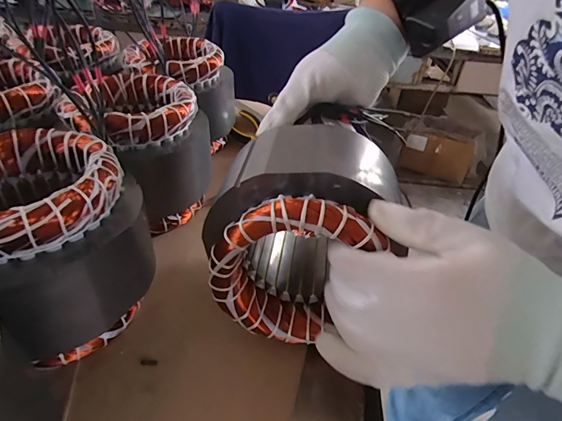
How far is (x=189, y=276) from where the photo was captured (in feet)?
1.146

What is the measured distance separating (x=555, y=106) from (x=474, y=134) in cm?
241.7

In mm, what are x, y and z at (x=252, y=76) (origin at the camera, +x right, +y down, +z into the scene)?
(-86, -405, 1085)

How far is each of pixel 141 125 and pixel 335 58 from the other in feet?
0.589

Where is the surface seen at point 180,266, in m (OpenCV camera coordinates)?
(-0.100, 0.056, 0.359)

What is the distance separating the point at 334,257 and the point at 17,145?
26.0 cm

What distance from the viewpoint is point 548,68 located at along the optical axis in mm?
201

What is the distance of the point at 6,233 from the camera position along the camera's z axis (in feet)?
0.658

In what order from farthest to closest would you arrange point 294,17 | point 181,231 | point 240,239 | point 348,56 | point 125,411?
1. point 294,17
2. point 181,231
3. point 348,56
4. point 125,411
5. point 240,239

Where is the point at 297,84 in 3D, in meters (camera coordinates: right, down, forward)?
(0.013, -0.103, 0.294)

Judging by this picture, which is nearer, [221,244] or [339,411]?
[221,244]

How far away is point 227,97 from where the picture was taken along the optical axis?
0.537 metres

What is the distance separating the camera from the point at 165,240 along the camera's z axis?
39.6cm

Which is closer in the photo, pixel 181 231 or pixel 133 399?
pixel 133 399

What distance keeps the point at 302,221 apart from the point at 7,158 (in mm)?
243

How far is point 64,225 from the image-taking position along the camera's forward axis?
0.725ft

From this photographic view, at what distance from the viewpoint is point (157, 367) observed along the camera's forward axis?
27.8cm

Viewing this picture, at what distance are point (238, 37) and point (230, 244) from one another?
99.1cm

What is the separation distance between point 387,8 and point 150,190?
27.1 centimetres

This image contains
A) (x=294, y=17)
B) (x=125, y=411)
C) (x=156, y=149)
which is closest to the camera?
(x=125, y=411)

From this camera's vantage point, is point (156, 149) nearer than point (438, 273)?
No

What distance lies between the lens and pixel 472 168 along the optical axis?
217.5 cm

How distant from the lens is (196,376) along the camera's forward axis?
0.272m
